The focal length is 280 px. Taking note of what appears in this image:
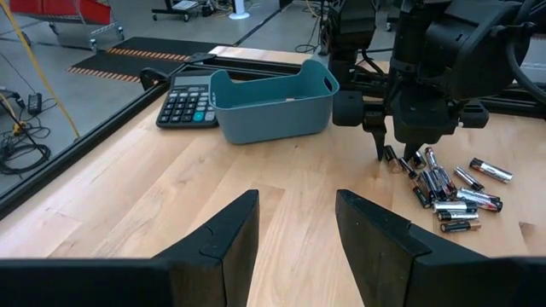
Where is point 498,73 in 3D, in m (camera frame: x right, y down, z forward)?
(0.191, -0.071, 0.234)

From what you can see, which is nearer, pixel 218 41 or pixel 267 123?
pixel 267 123

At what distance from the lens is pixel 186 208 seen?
1.220ft

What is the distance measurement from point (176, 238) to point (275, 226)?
0.123 meters

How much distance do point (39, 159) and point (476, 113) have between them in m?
2.466

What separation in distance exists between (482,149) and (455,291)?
481mm

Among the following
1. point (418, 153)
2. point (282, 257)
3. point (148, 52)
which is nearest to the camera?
point (282, 257)

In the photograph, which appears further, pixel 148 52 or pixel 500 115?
pixel 148 52

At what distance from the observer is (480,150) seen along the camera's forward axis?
42.6 centimetres

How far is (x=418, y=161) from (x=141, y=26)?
476.5cm

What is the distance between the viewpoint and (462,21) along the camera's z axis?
234mm

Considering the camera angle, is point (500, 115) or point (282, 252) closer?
point (282, 252)

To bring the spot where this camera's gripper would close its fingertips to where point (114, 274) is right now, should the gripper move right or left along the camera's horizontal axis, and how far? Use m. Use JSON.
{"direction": "left", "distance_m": 0.031}

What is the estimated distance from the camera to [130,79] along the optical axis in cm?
274.6

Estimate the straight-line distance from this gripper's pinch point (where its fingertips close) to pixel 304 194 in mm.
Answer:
273

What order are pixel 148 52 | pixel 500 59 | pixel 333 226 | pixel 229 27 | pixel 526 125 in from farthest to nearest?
1. pixel 229 27
2. pixel 148 52
3. pixel 526 125
4. pixel 333 226
5. pixel 500 59

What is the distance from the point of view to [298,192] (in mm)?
382

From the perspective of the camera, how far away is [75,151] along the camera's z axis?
0.458m

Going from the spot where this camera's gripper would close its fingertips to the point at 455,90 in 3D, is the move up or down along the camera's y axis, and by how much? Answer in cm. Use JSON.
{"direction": "up", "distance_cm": 7.6}

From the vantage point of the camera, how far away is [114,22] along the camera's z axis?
3602 mm

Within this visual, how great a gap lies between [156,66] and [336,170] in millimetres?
3041

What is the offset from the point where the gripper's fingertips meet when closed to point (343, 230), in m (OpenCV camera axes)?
(0.014, 0.007, -0.011)

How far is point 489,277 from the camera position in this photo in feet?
0.134

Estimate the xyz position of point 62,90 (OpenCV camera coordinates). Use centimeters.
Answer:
(-206.7, -63.7, 266.1)

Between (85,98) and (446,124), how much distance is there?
2.973m

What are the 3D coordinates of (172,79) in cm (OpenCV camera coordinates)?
(-21.8, -16.3, 58.7)

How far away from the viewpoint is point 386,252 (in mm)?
70
